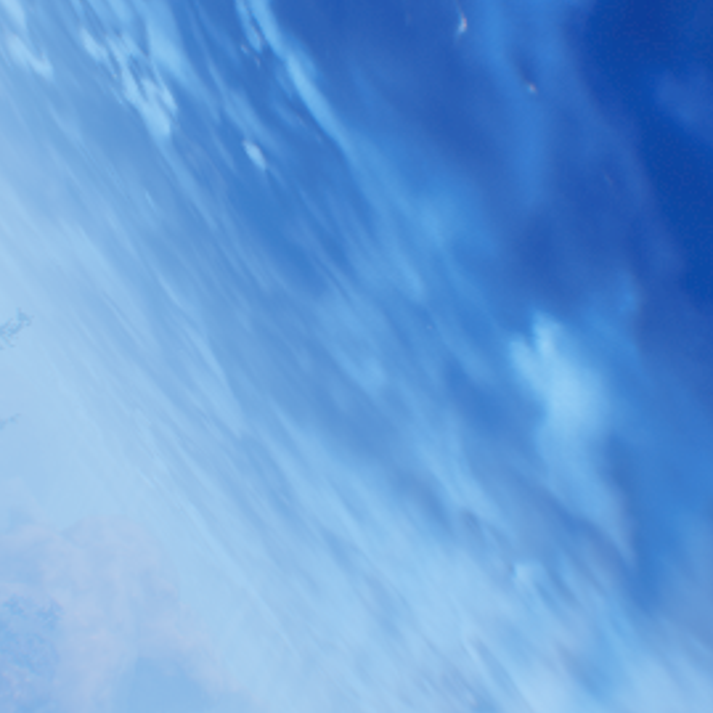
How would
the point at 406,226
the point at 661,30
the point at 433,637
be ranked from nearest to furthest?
1. the point at 661,30
2. the point at 406,226
3. the point at 433,637

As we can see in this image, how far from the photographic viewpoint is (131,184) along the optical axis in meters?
20.7

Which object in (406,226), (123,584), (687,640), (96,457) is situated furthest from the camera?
(96,457)

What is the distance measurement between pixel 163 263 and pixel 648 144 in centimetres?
1629

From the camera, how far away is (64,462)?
56.2 m

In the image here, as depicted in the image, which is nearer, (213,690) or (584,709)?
(584,709)

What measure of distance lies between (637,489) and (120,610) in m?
24.3

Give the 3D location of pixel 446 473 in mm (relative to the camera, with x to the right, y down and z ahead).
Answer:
(1526, 2115, 16503)

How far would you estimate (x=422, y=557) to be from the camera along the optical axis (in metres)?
20.3

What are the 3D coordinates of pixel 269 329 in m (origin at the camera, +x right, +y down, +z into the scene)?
(-2.11, -0.64, 19.26)

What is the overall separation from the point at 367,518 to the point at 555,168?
544 inches

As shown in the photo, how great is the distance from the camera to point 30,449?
1871 inches

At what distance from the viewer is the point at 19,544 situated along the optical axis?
31127mm

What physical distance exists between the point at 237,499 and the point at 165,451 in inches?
320

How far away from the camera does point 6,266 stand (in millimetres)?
46641

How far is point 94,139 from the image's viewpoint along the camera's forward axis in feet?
68.5

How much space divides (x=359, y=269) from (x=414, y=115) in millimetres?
3945

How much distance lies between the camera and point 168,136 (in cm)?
1707

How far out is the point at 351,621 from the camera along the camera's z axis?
29.7 m

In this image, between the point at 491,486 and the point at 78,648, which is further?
the point at 78,648

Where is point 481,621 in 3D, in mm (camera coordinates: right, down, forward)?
(2528, 5749, 19837)

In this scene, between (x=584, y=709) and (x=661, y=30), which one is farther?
(x=584, y=709)

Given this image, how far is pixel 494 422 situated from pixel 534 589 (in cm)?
431
